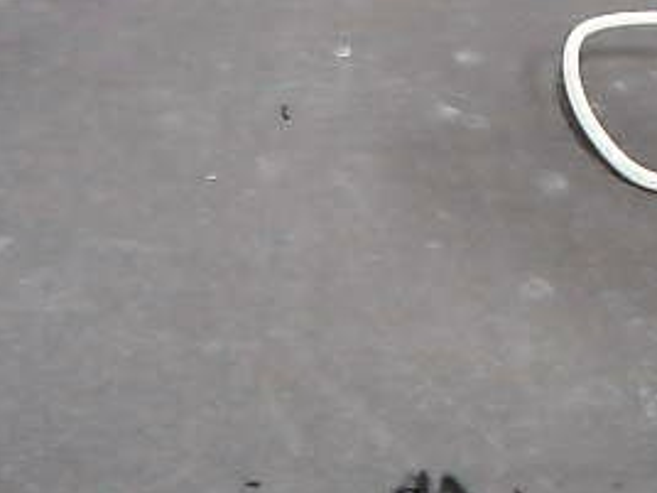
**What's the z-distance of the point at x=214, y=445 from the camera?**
0.320 m

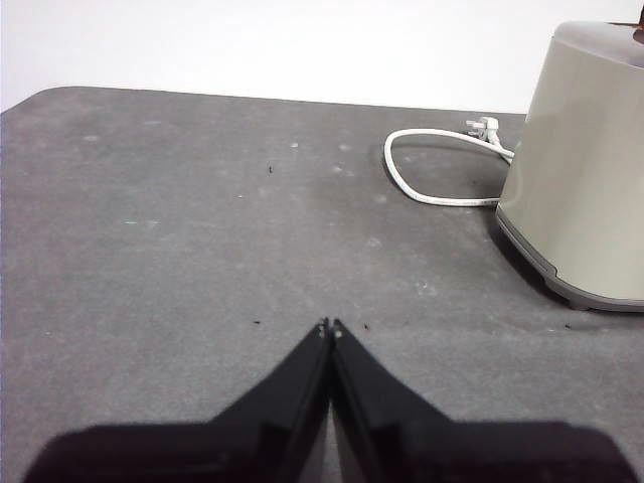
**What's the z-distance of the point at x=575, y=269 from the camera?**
0.324 m

